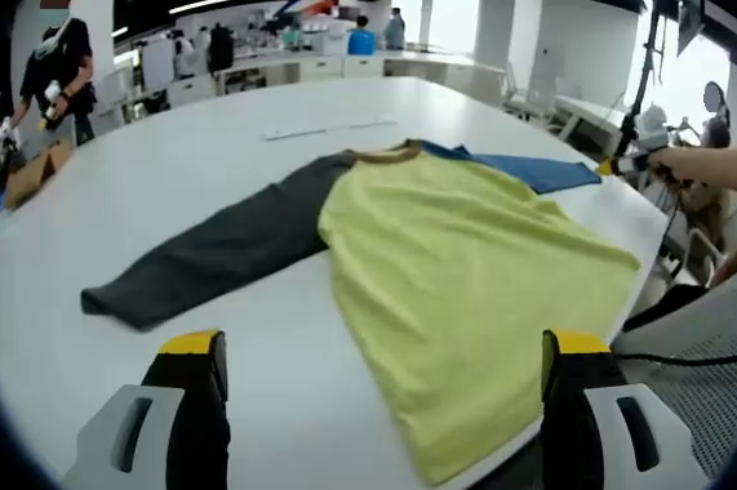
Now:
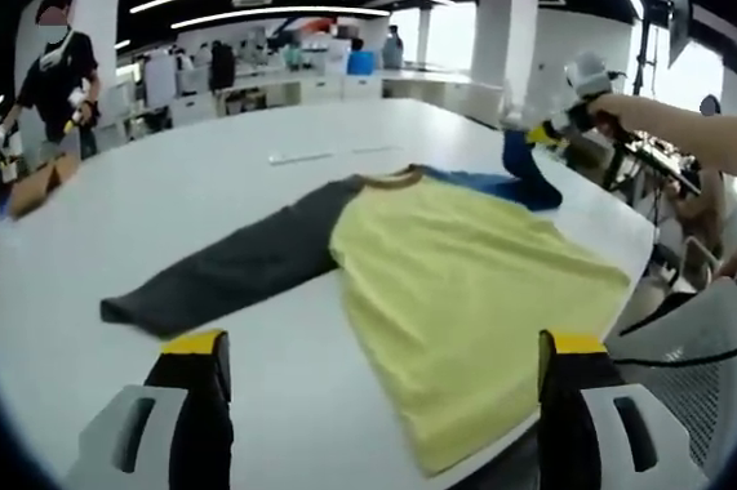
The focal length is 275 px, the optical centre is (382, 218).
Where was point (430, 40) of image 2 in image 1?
[433, 22]
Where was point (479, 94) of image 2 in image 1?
[482, 76]
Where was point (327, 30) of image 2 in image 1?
[328, 12]
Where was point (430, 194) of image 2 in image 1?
[428, 169]
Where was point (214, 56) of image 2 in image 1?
[213, 39]
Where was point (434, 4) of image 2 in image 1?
out of view
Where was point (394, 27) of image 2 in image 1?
[396, 9]
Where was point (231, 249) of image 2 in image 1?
[215, 229]
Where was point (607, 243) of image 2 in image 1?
[616, 228]
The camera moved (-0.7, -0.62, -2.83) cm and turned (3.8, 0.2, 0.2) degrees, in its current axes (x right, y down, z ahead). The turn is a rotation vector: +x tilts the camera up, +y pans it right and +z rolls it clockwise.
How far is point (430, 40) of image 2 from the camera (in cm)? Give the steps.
In image 1: (433, 22)
Lens distortion: too large to triangulate
Estimated depth ≈ 522.2 cm
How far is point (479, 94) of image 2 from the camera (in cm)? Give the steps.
In image 1: (482, 76)
Lens distortion: too large to triangulate
Estimated depth ≈ 310.1 cm
